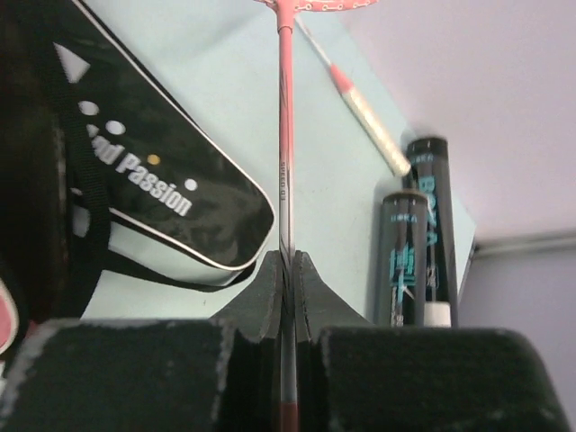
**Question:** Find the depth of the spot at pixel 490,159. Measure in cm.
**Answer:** Around 61.6 centimetres

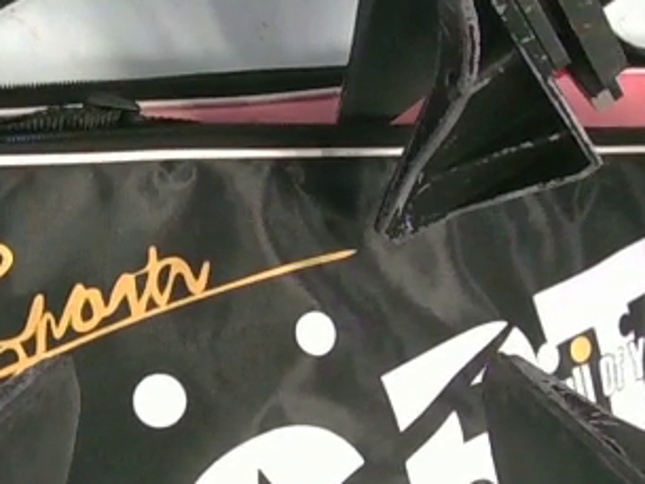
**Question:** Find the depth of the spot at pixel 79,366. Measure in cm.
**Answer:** Around 26.7 centimetres

